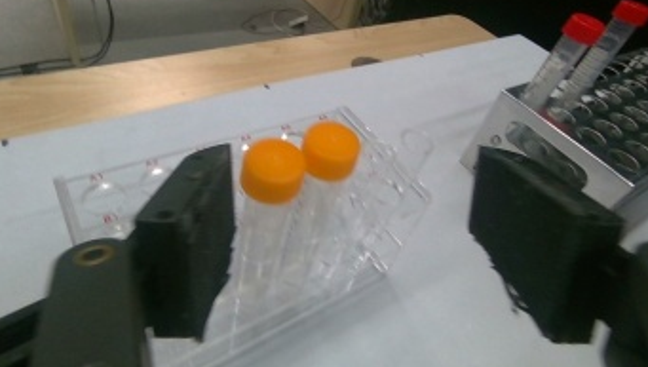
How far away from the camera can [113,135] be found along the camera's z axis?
29.0 centimetres

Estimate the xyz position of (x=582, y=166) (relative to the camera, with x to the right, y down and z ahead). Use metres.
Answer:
(0.166, -0.011, 0.269)

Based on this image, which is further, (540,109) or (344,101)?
(344,101)

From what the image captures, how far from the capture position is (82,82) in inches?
13.87

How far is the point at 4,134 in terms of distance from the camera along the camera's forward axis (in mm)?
295

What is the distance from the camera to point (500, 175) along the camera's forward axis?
0.10 metres

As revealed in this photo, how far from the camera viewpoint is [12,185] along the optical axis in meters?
0.24

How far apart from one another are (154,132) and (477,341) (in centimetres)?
25.6

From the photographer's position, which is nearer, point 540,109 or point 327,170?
point 327,170

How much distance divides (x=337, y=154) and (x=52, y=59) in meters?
1.65

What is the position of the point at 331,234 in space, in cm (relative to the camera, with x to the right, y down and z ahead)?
(0.3, 2.3, 18.4)

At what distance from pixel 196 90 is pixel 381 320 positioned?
26.2 cm

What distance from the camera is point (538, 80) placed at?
0.942 feet

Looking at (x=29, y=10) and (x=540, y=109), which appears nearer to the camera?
(x=540, y=109)

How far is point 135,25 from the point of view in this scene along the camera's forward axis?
165.4 centimetres

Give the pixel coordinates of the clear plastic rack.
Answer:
(356, 227)

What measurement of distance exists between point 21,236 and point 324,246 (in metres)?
0.17

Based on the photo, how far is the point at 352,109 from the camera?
37.1cm
